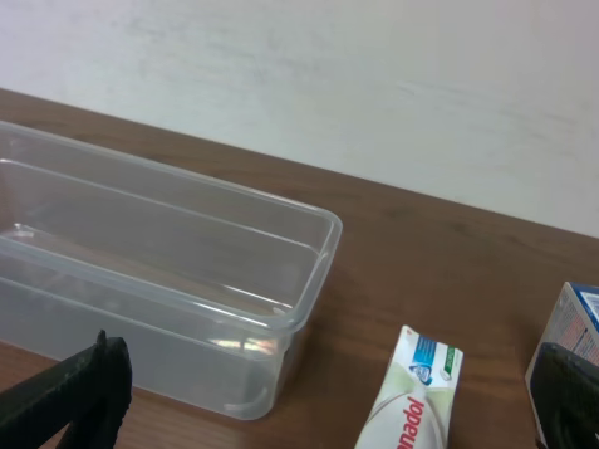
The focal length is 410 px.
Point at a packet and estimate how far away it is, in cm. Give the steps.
Position in the image: (404, 428)
Endpoints: (380, 389), (449, 416)
Size in the image = sqrt((449 - 380)^2 + (416 - 389)^2) = 74 px
Actual size: about 4.7 cm
Depth = focal length * actual size / size in the image = 410 * 4.7 / 74 = 26.0 cm
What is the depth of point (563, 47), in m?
0.499
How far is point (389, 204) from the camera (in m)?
0.568
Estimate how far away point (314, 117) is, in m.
0.591
